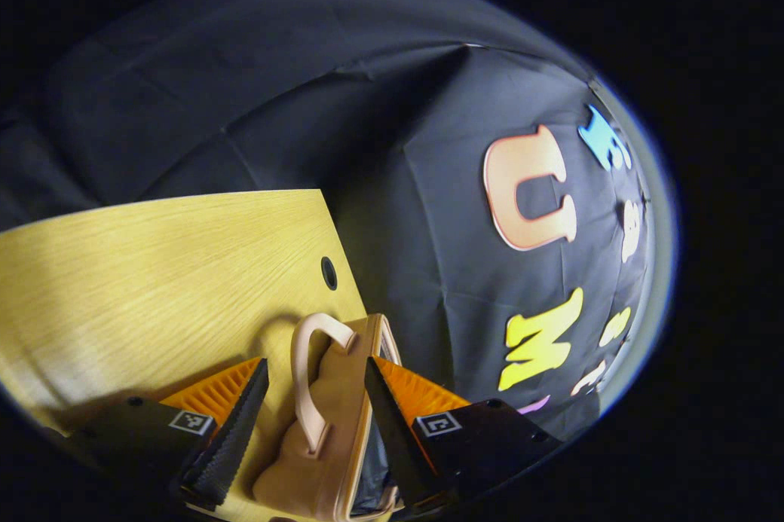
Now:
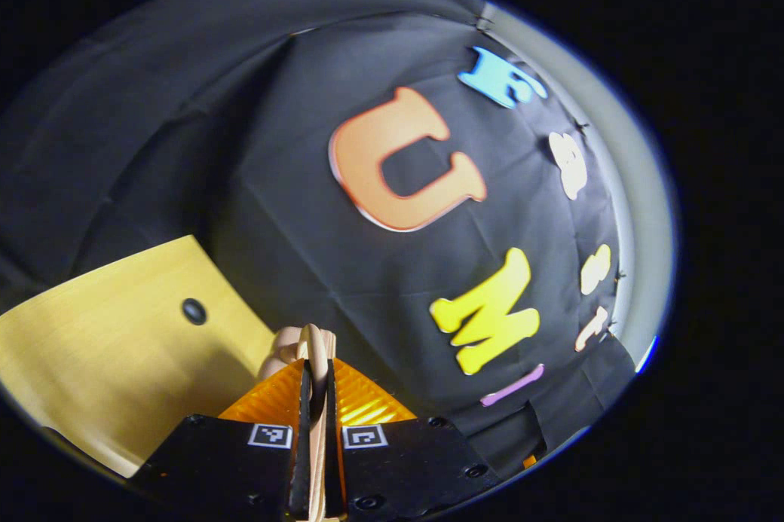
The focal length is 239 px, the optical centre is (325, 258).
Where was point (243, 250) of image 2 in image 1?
[376, 223]
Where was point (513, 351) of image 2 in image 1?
[538, 377]
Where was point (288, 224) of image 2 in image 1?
[431, 211]
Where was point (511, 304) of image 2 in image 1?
[558, 335]
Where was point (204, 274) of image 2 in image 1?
[333, 236]
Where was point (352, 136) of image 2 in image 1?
[503, 153]
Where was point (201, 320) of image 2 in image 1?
[333, 284]
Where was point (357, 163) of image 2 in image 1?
[502, 178]
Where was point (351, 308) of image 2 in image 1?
[450, 305]
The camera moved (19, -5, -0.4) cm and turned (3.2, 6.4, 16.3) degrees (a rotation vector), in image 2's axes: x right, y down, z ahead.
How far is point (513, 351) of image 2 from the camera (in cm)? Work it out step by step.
Same point in image 1: (538, 377)
Lens distortion: too large to triangulate
Estimated depth ≈ 50.6 cm
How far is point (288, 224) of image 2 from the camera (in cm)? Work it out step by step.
Same point in image 1: (431, 211)
Lens distortion: too large to triangulate
Estimated depth ≈ 44.0 cm
